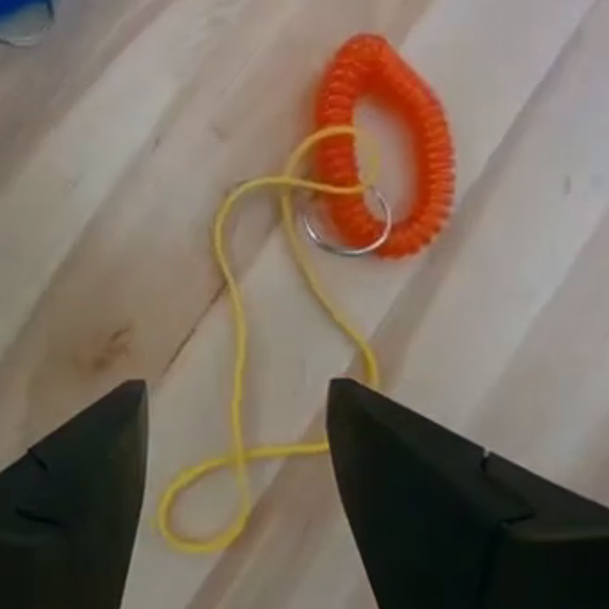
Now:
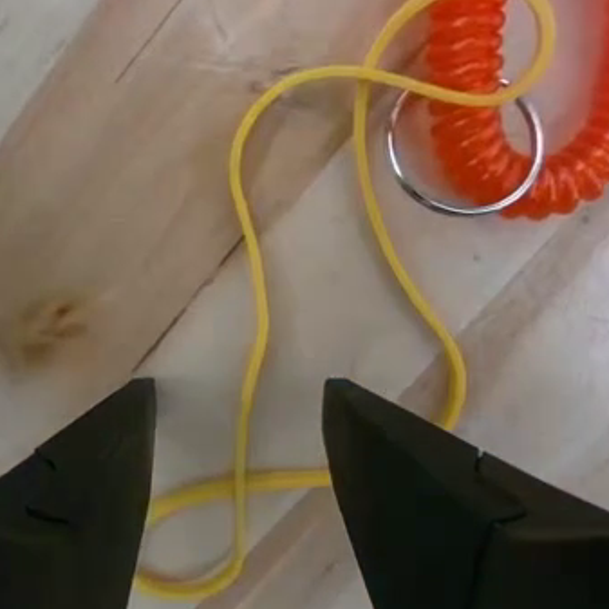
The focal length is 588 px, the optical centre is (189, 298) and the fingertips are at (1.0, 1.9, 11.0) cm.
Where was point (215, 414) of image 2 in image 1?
[215, 403]
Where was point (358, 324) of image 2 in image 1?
[304, 334]
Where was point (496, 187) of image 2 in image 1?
[369, 237]
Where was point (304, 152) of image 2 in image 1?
[257, 229]
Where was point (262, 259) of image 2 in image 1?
[239, 294]
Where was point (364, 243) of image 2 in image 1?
[299, 282]
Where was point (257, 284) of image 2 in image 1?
[238, 310]
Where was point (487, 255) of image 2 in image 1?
[376, 286]
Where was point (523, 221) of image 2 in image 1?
[391, 260]
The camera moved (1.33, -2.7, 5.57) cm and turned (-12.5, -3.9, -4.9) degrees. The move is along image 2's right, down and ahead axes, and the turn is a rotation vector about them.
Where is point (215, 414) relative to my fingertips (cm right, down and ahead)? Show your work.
Same point in image 1: (215, 403)
Lens distortion: small
Without the rotation = (215, 403) rotated by (12.5, 3.9, 4.9) degrees = (251, 277)
Shift in y = 277 - 414 = -137 px
Pixels from centre = 277 - 298 = -21 px
Depth = (focal length * move down - pixels from centre * move ahead) / shift = (588 * (-2.7) - (-21) * 5.57) / (-137) = (-1587.6 - (-116.97)) / (-137) = -1470.63 / (-137) = 10.7 cm
Right of the camera = (x - centre x) * depth / focal length = (215 - 189) * 10.7 / 588 = 0.5 cm
Down from the camera = (y - centre y) * depth / focal length = (414 - 298) * 10.7 / 588 = 2.1 cm
Offset = (right, down, depth) - fingertips = (0.5, 2.1, 10.7) - (1.0, 1.9, 11.0) = (-0.5, 0.2, -0.3) cm
Between the fingers? yes
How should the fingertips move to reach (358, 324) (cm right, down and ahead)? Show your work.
Same point in image 1: (304, 334)
Lens distortion: small
Without the rotation = (304, 334) rotated by (12.5, 3.9, 4.9) degrees = (349, 216)
Shift in y = 216 - 324 = -108 px
Pixels from centre = 216 - 298 = -82 px
Depth = (focal length * move down - pixels from centre * move ahead) / shift = (588 * (-2.7) - (-82) * 5.57) / (-108) = (-1587.6 - (-456.74)) / (-108) = -1130.86 / (-108) = 10.5 cm
Right of the camera = (x - centre x) * depth / focal length = (358 - 189) * 10.5 / 588 = 3.0 cm
Down from the camera = (y - centre y) * depth / focal length = (324 - 298) * 10.5 / 588 = 0.5 cm
Offset = (right, down, depth) - fingertips = (3.0, 0.5, 10.5) - (1.0, 1.9, 11.0) = (2.0, -1.4, -0.5) cm
Between the fingers? maybe
